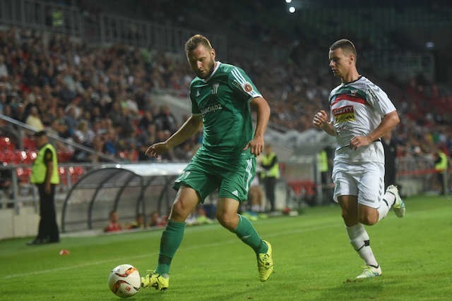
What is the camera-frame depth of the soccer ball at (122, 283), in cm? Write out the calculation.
Edges: (124, 263), (124, 297)
Real size across the view ~ 29.6 cm
Size in the image = 297 - 263 = 34 px
Focal length ~ 740 px
Depth = focal length * real size / size in the image = 740 * 29.6 / 34 = 644.2 cm
